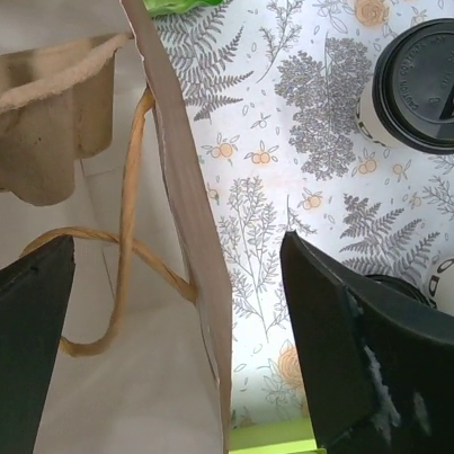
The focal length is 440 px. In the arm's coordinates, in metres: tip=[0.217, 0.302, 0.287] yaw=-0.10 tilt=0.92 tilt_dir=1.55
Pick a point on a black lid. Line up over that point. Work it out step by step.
Black lid: at (445, 90)
Where the gripper would land: (211, 220)
Error right in the picture ≈ 0.158 m
Error up in the picture ≈ 0.087 m
Picture right, in the arm's axes = (cos(yaw), sin(yaw)) = (cos(-0.10), sin(-0.10)) = (0.995, -0.100)
Picture up, in the arm's axes = (-sin(yaw), cos(yaw)) = (0.100, 0.995)
Move = error right × picture right + error up × picture up = 0.158 × (0.995, -0.100) + 0.087 × (0.100, 0.995) = (0.166, 0.071) m
Target = tip + move = (0.217, 0.302) + (0.166, 0.071) = (0.383, 0.373) m
Distance to move = √(0.166² + 0.071²) = 0.181 m
Already lined up (within 0.02 m)? 0.181 ≥ 0.02, so no
